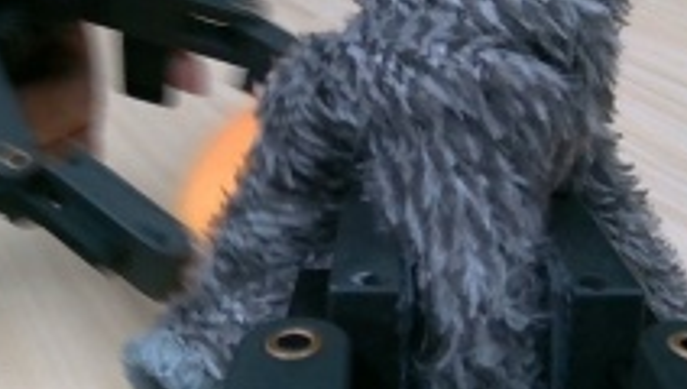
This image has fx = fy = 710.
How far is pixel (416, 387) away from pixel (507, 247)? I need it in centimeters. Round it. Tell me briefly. It comes to 2 cm.
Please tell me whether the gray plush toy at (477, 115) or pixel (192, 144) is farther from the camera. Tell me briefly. It's pixel (192, 144).
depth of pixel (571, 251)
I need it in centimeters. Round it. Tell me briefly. 8 cm or so.
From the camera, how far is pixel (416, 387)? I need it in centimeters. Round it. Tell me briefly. Maybe 8 cm.
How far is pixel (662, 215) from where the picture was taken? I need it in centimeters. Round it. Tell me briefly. Maybe 29 cm.
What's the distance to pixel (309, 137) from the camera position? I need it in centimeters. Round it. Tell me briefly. It's 9 cm away.
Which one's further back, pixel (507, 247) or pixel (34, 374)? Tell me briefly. It's pixel (34, 374).
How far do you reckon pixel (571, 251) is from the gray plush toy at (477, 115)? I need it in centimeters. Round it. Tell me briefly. Around 2 cm, point to point.
